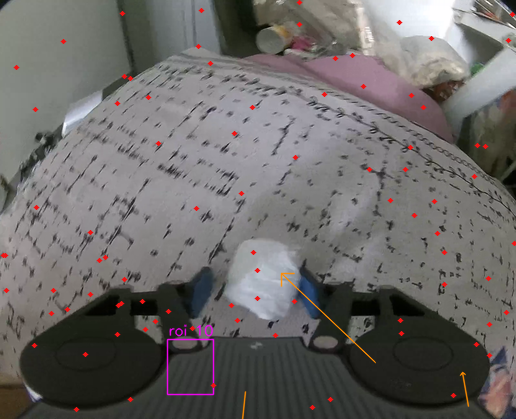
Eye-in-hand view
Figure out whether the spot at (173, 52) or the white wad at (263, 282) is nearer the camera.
the white wad at (263, 282)
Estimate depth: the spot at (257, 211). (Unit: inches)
6.9 inches
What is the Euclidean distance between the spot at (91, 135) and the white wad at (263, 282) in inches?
9.4 inches
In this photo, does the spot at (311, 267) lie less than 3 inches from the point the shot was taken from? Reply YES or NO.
NO
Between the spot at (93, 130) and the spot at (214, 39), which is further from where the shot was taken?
the spot at (214, 39)
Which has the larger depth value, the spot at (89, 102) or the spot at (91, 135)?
the spot at (89, 102)
